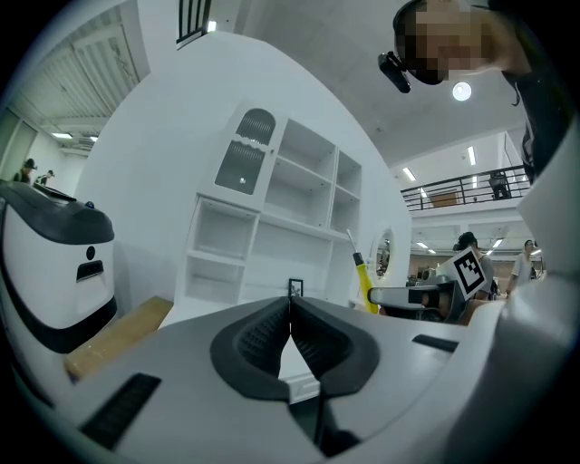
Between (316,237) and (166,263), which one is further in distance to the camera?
(316,237)

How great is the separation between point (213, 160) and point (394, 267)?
2.33 metres

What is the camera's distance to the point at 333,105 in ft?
4.28

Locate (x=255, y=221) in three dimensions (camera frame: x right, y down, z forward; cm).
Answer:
(-15.8, -4.1, 63.4)

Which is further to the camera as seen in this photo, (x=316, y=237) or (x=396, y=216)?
(x=396, y=216)

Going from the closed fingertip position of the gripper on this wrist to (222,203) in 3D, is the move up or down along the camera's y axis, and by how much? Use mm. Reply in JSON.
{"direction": "up", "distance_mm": 173}

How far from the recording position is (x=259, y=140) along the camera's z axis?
64.0 cm

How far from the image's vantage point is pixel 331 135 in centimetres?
122.6

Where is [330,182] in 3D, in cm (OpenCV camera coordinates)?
(27.1, -31.1, 84.7)

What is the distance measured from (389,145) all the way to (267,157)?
5.63m

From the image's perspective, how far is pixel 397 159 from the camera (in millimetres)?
3892

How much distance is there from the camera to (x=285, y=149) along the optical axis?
973 millimetres

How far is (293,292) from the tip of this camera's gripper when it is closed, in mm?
923

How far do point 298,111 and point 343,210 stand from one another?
3.414 ft

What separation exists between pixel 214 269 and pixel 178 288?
0.28 m

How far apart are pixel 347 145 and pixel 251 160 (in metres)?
1.26

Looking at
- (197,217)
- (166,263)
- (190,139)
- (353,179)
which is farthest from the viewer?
(353,179)

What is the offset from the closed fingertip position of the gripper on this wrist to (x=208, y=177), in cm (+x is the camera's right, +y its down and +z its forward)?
(-36.0, -28.8, 42.5)

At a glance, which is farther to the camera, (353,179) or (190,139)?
(353,179)

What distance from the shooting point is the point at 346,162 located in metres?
1.01

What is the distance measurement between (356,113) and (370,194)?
421.3 cm

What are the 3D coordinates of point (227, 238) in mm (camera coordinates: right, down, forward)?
(-377, 52, 796)

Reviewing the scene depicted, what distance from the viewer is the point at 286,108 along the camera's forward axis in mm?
1013

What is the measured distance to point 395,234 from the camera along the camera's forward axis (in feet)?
5.62

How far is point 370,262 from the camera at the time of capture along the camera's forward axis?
1.38 meters

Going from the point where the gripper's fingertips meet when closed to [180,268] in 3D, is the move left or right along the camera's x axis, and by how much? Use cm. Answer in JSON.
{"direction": "left", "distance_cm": 47.2}

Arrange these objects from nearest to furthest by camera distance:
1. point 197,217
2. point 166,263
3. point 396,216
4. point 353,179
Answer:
point 197,217 → point 166,263 → point 353,179 → point 396,216
